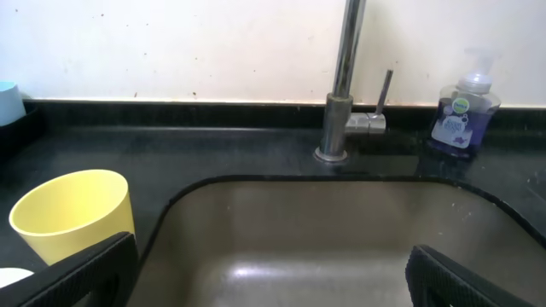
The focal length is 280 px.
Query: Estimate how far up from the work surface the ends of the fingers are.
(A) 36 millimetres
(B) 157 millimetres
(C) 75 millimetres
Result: (B) 157 millimetres
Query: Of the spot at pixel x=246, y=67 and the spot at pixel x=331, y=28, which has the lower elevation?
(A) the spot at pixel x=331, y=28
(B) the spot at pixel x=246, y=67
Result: (B) the spot at pixel x=246, y=67
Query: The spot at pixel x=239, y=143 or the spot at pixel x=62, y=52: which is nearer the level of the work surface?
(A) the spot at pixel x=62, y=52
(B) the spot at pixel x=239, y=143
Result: (B) the spot at pixel x=239, y=143
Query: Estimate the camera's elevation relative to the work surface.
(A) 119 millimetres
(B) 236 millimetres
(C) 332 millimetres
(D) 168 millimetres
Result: (B) 236 millimetres
